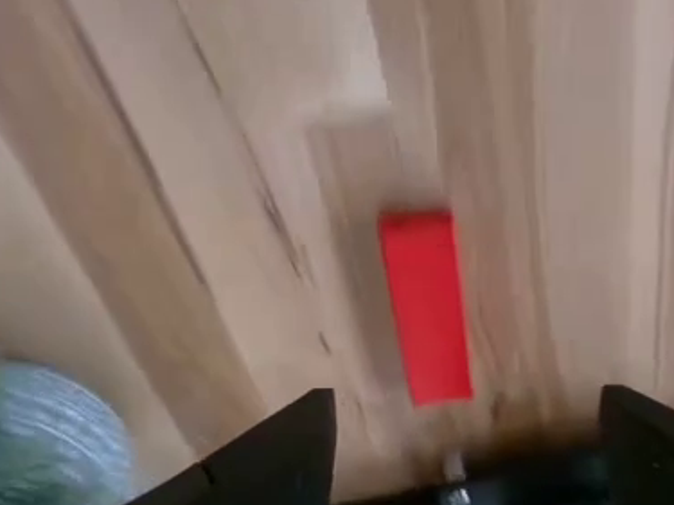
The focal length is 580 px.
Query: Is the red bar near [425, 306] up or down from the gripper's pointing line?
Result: Move down.
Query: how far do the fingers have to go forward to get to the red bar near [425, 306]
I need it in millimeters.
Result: 131mm ahead.
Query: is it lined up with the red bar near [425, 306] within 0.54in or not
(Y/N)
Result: N
